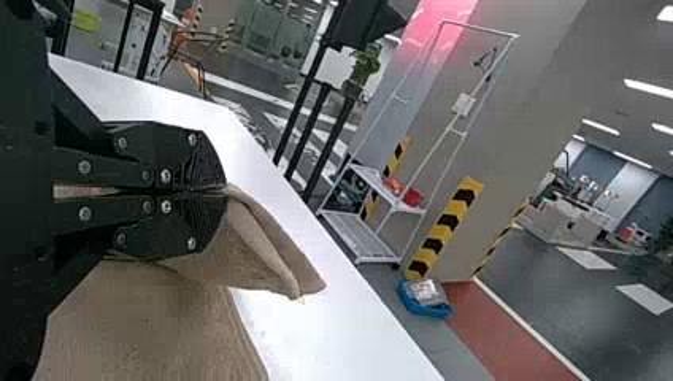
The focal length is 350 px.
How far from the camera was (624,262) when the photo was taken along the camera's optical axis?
7.259 metres

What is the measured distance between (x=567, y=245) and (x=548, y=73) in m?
5.452

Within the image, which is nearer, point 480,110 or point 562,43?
point 562,43

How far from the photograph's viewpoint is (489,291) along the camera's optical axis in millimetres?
2820

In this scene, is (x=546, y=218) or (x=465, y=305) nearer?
(x=465, y=305)

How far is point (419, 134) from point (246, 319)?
229.1 centimetres

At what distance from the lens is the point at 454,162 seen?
7.216 feet

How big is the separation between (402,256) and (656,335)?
138.47 inches

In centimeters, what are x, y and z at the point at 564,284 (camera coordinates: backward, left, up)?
(-389.1, -253.5, -109.3)

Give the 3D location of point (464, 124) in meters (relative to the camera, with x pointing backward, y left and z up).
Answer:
(-2.184, -0.778, 0.409)

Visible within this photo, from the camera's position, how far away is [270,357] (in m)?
0.311

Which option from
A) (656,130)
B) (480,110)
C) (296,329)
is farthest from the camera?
(656,130)

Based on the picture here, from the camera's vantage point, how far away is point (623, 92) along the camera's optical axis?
238.19 inches

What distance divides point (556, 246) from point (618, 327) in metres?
2.407

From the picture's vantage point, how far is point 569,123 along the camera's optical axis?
2257 mm

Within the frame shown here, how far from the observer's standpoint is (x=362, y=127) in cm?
295.0

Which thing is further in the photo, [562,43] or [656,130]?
[656,130]

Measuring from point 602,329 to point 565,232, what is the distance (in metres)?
3.891

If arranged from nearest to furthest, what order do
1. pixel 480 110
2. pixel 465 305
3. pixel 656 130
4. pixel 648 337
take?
pixel 480 110
pixel 465 305
pixel 648 337
pixel 656 130

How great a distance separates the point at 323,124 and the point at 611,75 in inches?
162.17

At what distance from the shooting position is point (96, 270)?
0.297 metres

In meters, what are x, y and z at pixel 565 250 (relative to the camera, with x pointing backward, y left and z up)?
(-5.727, -3.755, -1.023)

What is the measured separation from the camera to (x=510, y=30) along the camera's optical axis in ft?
6.671
